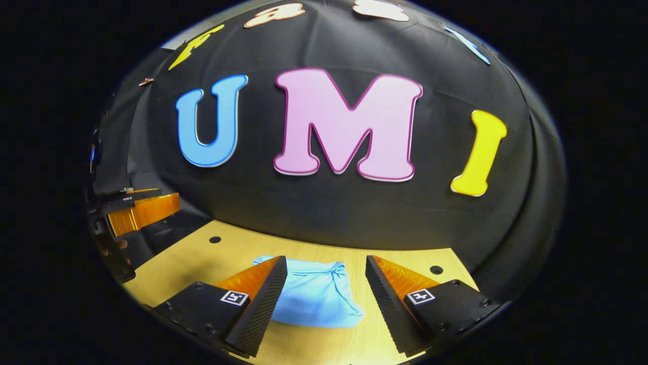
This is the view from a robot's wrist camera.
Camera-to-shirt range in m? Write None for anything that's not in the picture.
approximately 0.331 metres
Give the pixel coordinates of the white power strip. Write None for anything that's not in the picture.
None
